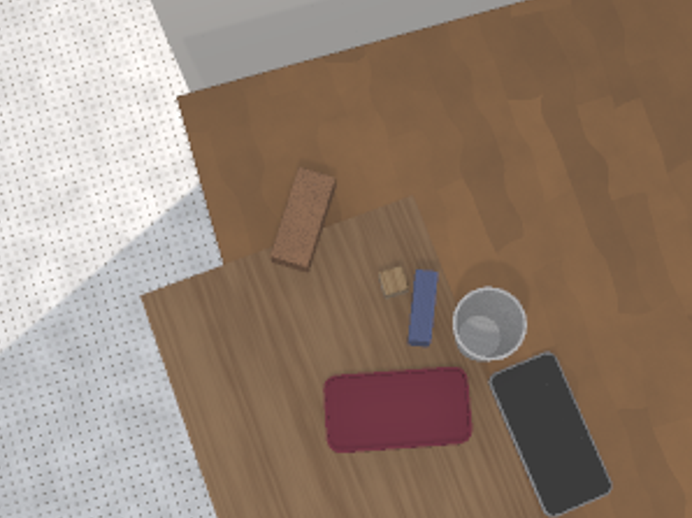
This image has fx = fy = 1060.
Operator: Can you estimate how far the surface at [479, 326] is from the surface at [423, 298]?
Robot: 7.3 cm.
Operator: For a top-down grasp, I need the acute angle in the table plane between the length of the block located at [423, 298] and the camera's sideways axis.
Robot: 83 deg.
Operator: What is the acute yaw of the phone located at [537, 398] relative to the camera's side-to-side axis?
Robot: 68 deg.
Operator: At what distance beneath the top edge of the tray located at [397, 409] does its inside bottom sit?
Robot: 0.9 cm.
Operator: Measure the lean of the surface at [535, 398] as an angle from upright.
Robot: 90 deg.
